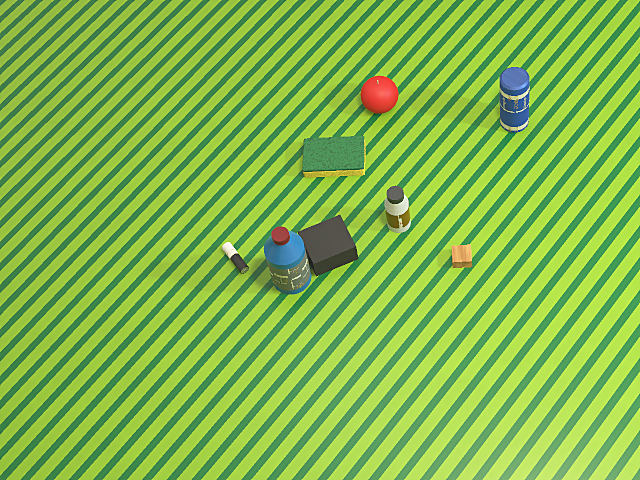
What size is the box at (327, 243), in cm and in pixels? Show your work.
Physical span ≈ 8.3 cm
Edge pixels: (320, 223), (337, 267)
Apparent span = sqrt((337 - 320)^2 + (267 - 223)^2) = 47 px
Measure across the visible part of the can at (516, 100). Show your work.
Physical span ≈ 5.0 cm
Edge pixels: (500, 100), (528, 100)
Apparent span = 528 - 500 = 28 px
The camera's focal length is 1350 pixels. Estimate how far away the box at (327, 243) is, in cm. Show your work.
Depth = focal length * physical span / apparent span = 1350 * 8.3 / 47 = 238.4 cm
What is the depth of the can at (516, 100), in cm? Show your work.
Depth = focal length * physical span / apparent span = 1350 * 5.0 / 28 = 241.1 cm
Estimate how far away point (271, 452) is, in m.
2.210
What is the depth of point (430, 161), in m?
2.479
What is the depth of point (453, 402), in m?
2.218
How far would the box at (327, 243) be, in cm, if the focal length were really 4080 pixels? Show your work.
Depth = focal length * physical span / apparent span = 4080 * 8.3 / 47 = 720.5 cm
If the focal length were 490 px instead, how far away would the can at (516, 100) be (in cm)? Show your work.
Depth = focal length * physical span / apparent span = 490 * 5.0 / 28 = 87.5 cm
